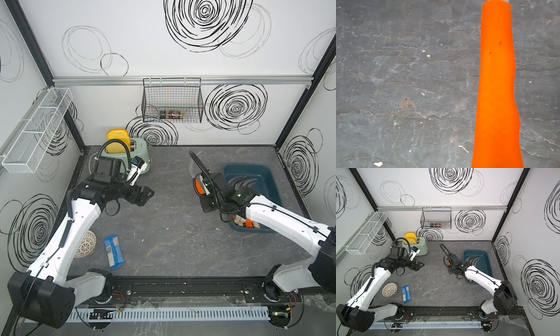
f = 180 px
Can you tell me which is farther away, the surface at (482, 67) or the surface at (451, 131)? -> the surface at (451, 131)
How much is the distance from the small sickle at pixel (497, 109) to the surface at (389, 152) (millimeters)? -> 223 millimetres
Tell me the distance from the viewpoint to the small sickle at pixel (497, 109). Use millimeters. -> 83 millimetres
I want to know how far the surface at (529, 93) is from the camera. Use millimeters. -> 228 millimetres
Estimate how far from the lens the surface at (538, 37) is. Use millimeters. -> 241 millimetres
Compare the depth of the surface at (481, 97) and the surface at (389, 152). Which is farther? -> the surface at (389, 152)
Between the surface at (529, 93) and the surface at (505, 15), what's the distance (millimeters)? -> 160 millimetres
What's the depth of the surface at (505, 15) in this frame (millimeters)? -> 95 millimetres
